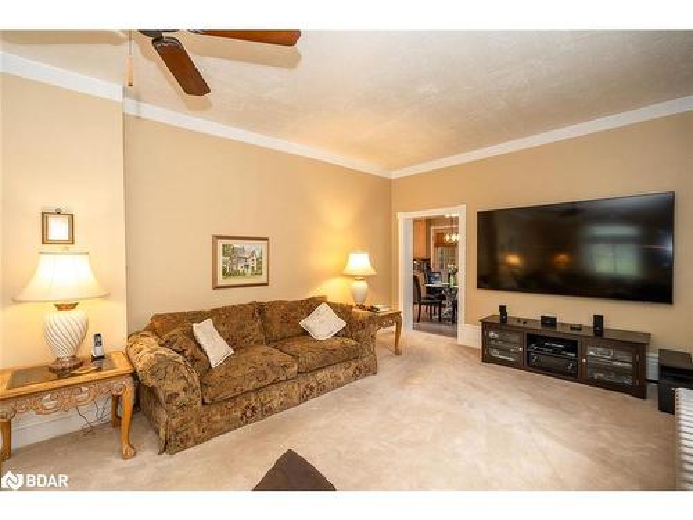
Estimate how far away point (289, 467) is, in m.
1.008
